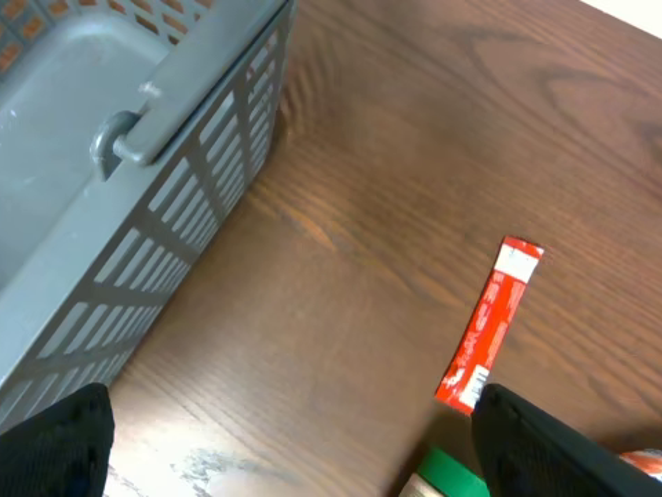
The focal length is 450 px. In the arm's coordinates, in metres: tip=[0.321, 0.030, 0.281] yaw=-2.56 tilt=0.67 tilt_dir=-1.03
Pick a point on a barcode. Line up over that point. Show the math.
Barcode: pixel (483, 372)
Spot straight below the gripper: (278, 359)
Error right in the picture ≈ 0.174 m
Error up in the picture ≈ -0.008 m
Picture right, in the arm's axes = (cos(yaw), sin(yaw)) = (cos(-2.56), sin(-2.56)) = (-0.836, -0.549)
Picture up, in the arm's axes = (-sin(yaw), cos(yaw)) = (0.549, -0.836)
Move = error right × picture right + error up × picture up = 0.174 × (-0.836, -0.549) + (-0.008) × (0.549, -0.836) = (-0.150, -0.089) m
Goal = tip + move = (0.321, 0.030) + (-0.150, -0.089) = (0.171, -0.059) m
Distance to move = √((-0.150)² + (-0.089)²) = 0.174 m
Lined up already (within 0.02 m)? 0.174 ≥ 0.02, so no
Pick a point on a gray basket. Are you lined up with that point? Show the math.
Gray basket: pixel (59, 129)
Spot straight below the gripper: (278, 359)
Error right in the picture ≈ -0.194 m
Error up in the picture ≈ 0.193 m
Picture right, in the arm's axes = (cos(yaw), sin(yaw)) = (cos(-2.56), sin(-2.56)) = (-0.836, -0.549)
Picture up, in the arm's axes = (-sin(yaw), cos(yaw)) = (0.549, -0.836)
Move = error right × picture right + error up × picture up = -0.194 × (-0.836, -0.549) + 0.193 × (0.549, -0.836) = (0.268, -0.055) m
Goal = tip + move = (0.321, 0.030) + (0.268, -0.055) = (0.589, -0.025) m
Distance to move = √(0.268² + (-0.055)²) = 0.274 m
Lined up (within 0.02 m)? 0.274 ≥ 0.02, so no
